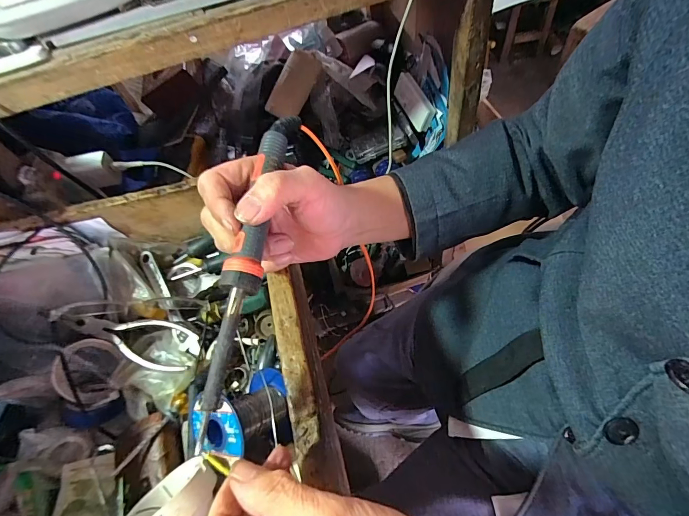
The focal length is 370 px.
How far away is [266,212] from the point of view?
9.76 inches

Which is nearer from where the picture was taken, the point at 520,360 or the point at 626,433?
the point at 626,433

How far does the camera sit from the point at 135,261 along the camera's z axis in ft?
1.380

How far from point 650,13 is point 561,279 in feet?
0.644

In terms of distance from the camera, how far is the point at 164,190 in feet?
1.277

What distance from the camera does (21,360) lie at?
363 millimetres

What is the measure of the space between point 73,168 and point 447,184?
1.468ft

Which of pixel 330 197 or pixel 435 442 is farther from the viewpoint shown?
pixel 435 442

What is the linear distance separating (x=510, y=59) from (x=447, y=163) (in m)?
1.463

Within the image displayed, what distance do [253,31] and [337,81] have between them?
1.115 feet

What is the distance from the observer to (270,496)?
0.191 metres

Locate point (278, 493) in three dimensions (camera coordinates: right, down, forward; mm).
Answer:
(-33, 119, 192)

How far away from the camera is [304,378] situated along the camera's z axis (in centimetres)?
27.7

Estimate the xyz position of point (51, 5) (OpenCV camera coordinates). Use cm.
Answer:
(-26.5, -22.9, 34.4)

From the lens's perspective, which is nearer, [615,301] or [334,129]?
[615,301]

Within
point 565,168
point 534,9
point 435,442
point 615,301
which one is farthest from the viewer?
point 534,9

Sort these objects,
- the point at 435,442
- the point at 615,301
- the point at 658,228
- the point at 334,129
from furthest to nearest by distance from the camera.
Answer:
the point at 334,129
the point at 435,442
the point at 615,301
the point at 658,228

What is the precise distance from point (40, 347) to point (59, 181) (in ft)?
0.683

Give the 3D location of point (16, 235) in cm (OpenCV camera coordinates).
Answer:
(-32.3, -2.2, 38.0)

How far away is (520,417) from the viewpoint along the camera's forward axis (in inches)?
14.65

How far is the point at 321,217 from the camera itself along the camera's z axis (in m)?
0.284

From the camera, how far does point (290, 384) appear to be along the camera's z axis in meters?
0.277

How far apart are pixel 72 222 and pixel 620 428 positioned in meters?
0.511
